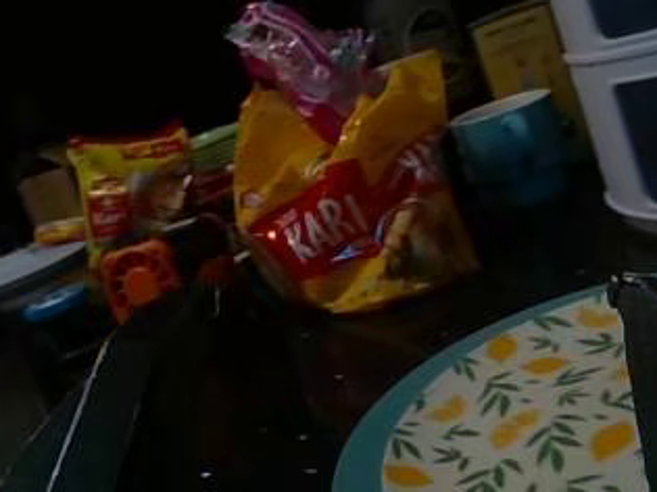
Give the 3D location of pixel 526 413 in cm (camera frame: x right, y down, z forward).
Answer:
(7.6, 6.4, 32.7)

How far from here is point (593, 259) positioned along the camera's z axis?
48.8cm

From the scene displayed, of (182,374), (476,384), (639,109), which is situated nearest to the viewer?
(182,374)

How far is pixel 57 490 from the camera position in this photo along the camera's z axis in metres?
0.071

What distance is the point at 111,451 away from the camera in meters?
0.074

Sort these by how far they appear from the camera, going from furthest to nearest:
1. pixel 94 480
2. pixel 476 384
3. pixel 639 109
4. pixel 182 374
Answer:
pixel 639 109
pixel 476 384
pixel 182 374
pixel 94 480

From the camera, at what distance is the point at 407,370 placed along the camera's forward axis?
17.09 inches

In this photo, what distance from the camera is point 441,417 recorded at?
34.6cm

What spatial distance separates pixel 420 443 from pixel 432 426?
12mm

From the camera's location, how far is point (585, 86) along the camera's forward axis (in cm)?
49.7

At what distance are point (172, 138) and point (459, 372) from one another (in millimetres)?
751

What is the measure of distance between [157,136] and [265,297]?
0.471 m

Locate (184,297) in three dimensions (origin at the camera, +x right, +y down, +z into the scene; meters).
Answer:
(-0.017, 0.006, 0.102)

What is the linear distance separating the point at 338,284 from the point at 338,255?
0.020 meters

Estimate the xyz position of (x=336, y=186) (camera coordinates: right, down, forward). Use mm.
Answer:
(5, -38, 528)

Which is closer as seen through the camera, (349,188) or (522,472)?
(522,472)

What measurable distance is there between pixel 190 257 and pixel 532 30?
0.341 meters

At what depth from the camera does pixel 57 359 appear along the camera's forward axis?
2.312 ft

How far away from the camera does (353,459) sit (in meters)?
0.325

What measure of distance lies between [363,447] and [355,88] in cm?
27.4

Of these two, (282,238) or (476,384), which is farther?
(282,238)

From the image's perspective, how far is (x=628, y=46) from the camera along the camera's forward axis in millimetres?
447

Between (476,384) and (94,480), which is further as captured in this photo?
(476,384)
